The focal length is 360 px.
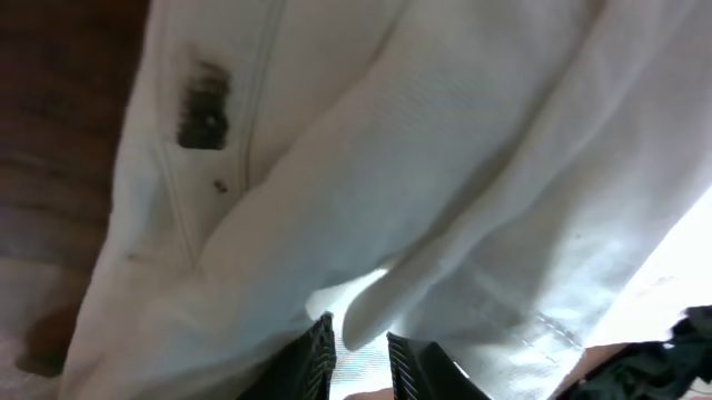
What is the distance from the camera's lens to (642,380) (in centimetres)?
47.8

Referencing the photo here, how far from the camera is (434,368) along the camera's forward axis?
0.062 meters

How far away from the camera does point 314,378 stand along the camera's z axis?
0.081 metres

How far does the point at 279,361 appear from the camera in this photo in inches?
2.56

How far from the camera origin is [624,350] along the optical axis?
1.632ft

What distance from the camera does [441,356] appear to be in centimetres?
6.7
